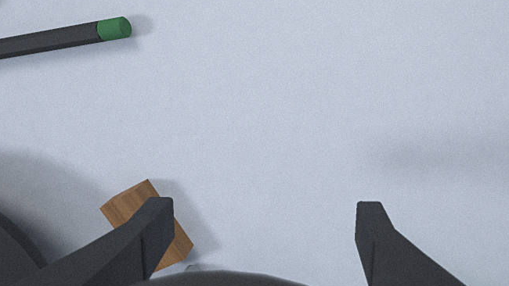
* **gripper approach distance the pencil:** 5.8 cm
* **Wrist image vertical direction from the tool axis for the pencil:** up
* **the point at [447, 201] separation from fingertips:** 10.3 cm
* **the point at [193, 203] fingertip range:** 8.4 cm
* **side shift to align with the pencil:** left: 10.9 cm
